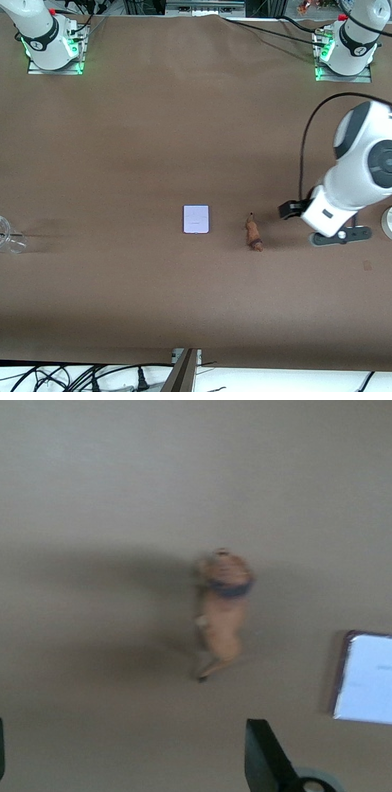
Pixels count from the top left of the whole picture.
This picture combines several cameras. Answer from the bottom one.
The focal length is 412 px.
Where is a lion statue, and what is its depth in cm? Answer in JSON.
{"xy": [224, 611], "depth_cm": 32.0}
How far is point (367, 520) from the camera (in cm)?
36.7
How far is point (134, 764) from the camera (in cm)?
39.2
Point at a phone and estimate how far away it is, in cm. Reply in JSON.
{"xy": [382, 680], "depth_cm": 38.8}
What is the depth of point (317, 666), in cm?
38.9
